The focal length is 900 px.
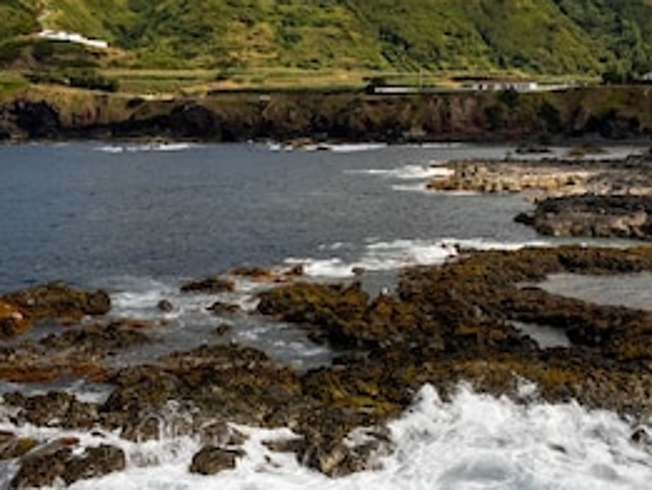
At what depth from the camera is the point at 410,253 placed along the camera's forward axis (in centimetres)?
5927

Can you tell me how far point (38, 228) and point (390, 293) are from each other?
37.1m

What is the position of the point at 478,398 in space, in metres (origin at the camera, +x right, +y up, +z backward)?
(5.27, -5.34, -31.27)

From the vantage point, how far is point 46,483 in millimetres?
25824

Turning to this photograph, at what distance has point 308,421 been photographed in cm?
2958

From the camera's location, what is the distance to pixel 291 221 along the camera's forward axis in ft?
247

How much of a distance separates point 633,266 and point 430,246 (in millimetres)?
13941

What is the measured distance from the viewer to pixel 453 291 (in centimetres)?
4643

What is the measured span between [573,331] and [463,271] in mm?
11369

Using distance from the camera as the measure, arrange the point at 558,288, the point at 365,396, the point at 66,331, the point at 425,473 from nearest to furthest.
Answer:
the point at 425,473
the point at 365,396
the point at 66,331
the point at 558,288

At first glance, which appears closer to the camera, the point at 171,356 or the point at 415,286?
the point at 171,356

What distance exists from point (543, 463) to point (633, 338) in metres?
11.8

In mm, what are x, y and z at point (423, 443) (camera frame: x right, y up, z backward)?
(3105, -6363, -28799)

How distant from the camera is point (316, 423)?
29394mm

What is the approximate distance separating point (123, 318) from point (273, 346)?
8.80 metres

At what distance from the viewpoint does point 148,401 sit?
30.3 meters

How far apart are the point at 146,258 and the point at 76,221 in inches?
778

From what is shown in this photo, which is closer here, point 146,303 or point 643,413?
point 643,413

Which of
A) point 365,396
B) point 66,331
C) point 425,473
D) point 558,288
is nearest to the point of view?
point 425,473

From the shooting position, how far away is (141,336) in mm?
39930

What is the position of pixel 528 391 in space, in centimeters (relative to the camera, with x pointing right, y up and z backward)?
(711, -516, -3178)

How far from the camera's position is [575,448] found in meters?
28.6

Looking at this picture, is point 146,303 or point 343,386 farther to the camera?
point 146,303
